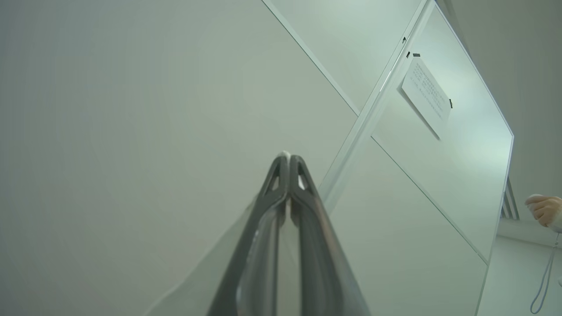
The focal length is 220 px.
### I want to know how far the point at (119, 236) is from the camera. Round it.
About 35 cm

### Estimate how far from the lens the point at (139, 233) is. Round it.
About 37 cm

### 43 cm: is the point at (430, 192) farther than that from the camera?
Yes

